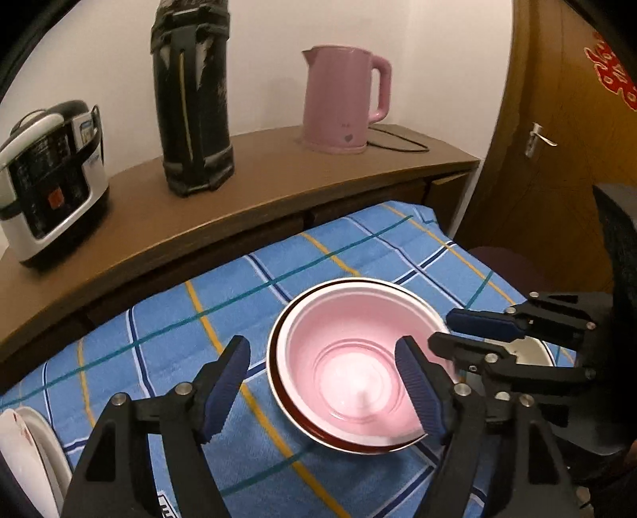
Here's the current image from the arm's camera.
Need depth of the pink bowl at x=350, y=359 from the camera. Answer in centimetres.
19.2 cm

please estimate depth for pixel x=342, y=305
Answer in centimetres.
18.6 cm

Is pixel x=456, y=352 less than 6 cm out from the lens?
nope

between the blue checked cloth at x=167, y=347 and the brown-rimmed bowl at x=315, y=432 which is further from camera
the blue checked cloth

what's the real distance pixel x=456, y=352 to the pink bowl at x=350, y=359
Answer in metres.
0.090 m

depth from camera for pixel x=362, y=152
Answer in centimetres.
47.9 cm

